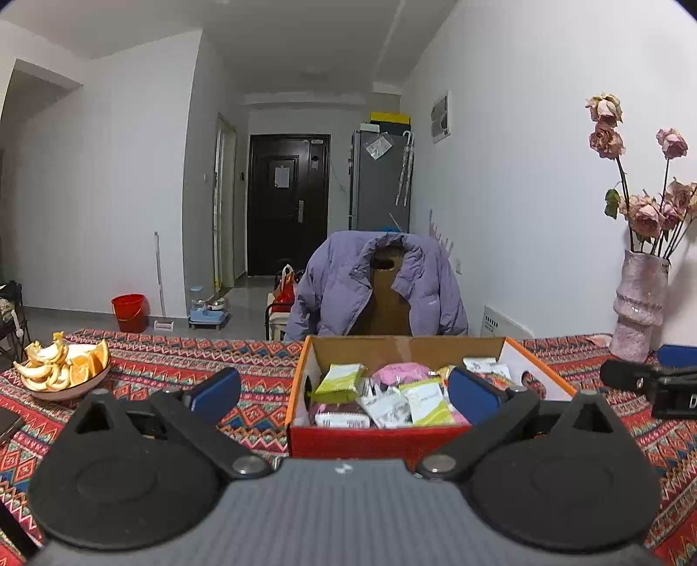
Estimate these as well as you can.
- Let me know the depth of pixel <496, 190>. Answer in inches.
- 55.7 in
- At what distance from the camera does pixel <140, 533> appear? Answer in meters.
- 0.033 m
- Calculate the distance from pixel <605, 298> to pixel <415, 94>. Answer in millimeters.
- 2696 mm
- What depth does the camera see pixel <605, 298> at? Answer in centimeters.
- 73.8 cm
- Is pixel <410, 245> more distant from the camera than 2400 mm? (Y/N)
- N
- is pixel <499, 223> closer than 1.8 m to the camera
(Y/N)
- Y
